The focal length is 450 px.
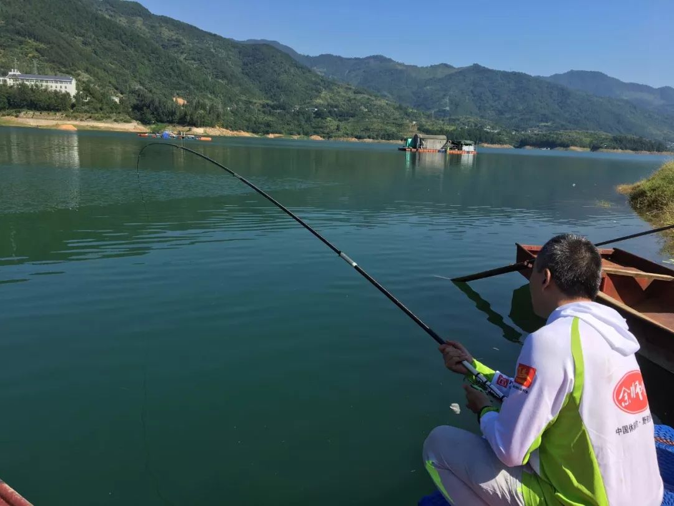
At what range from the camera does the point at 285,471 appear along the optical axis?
4.87 m

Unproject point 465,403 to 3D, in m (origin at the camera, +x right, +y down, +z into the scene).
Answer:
(1.79, 2.11, 6.30)

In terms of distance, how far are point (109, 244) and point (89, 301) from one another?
506 centimetres

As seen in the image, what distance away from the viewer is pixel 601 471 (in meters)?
2.43

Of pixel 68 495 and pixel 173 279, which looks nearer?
pixel 68 495

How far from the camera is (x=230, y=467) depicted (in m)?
4.90

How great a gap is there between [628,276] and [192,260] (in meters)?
10.7

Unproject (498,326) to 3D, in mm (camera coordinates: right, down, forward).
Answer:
(3330, 1523, 9284)

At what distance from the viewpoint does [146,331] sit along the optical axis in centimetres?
804

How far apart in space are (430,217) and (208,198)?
455 inches

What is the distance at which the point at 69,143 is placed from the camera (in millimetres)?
60724

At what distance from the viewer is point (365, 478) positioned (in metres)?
4.86

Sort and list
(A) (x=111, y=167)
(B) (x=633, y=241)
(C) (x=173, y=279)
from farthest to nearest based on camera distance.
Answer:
1. (A) (x=111, y=167)
2. (B) (x=633, y=241)
3. (C) (x=173, y=279)

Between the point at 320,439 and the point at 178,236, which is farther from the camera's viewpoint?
the point at 178,236

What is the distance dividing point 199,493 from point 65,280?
7.81m

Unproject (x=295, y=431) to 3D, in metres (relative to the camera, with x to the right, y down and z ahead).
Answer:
(-0.51, 2.20, 5.53)

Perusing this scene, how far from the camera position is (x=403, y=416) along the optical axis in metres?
5.96

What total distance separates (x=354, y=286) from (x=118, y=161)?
36899mm

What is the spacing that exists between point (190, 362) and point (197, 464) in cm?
236

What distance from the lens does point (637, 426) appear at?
2.49 metres

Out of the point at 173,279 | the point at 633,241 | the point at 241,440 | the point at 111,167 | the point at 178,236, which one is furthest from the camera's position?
the point at 111,167

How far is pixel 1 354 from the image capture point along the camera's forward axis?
22.9 feet
